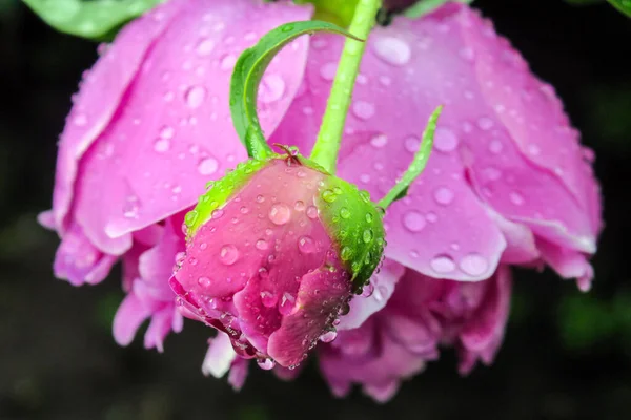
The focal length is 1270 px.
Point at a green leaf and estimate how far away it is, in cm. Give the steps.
Pixel: (253, 76)
Edge pixels: (237, 132), (293, 22)
Span in pixels = √((293 - 237)² + (132 - 22)²) = 123 px
True span ≈ 1.8 cm
Distance from the camera = focal length · true span / span in pixels = 1270 · 1.8 / 123 = 18.6 cm
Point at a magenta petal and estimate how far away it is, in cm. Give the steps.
Pixel: (487, 321)
Edge pixels: (466, 372), (508, 267)
Span in pixels = √((508 - 466)² + (372 - 267)²) = 113 px
True span ≈ 2.5 cm
Distance from the camera = focal length · true span / span in pixels = 1270 · 2.5 / 113 = 28.1 cm
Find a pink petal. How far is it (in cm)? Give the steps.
Pixel: (391, 145)
Edge pixels: (337, 38), (467, 279)
Span in pixels = √((467 - 337)² + (279 - 38)²) = 274 px
True span ≈ 5.0 cm
Distance from the camera = focal length · true span / span in pixels = 1270 · 5.0 / 274 = 23.2 cm
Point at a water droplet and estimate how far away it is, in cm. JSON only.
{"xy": [392, 50], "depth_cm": 24.6}
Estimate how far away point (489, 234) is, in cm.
22.7
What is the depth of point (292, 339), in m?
0.18
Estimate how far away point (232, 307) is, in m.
0.18
